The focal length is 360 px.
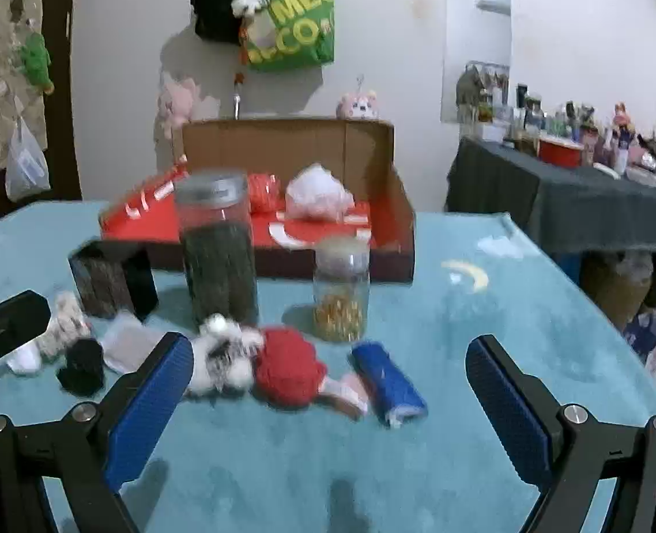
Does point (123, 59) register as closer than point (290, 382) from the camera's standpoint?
No

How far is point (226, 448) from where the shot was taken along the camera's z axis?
0.19 metres

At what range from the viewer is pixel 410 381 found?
0.787 ft

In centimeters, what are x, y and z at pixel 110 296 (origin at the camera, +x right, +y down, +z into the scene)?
(-18.7, 2.9, 26.5)

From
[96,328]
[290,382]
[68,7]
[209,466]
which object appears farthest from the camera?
[68,7]

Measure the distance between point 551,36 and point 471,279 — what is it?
1.43 meters

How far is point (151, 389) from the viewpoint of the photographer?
0.272 ft

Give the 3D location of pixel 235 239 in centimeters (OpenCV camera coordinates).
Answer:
(-6.6, -1.8, 24.7)

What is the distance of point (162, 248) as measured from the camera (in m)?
0.35

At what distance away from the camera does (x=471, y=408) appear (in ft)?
0.70

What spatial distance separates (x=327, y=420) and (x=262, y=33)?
121.2 cm

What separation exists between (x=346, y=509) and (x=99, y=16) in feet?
6.28

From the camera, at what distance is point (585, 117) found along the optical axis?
106.5cm

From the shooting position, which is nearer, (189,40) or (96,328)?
(96,328)

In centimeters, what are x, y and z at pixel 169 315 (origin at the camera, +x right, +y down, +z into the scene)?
(-14.3, 4.6, 29.8)

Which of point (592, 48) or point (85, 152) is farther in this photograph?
point (85, 152)

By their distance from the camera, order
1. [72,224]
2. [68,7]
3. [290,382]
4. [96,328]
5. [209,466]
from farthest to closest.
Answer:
[68,7], [72,224], [96,328], [290,382], [209,466]

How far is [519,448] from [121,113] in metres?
1.76

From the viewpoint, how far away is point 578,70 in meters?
1.10

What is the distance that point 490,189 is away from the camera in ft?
3.34

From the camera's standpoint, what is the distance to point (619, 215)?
0.73 metres

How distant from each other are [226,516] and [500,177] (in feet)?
3.42

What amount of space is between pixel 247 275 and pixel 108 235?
222mm
